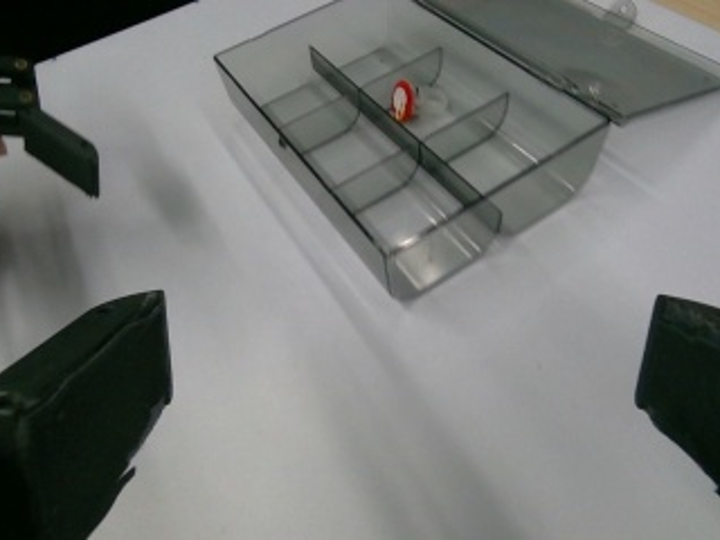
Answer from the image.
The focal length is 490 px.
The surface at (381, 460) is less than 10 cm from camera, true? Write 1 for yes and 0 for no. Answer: 0
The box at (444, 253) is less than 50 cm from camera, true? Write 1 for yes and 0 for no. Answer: 1
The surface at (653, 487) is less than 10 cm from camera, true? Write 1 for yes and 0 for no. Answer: 0
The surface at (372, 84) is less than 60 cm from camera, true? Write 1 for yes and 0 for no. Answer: 1
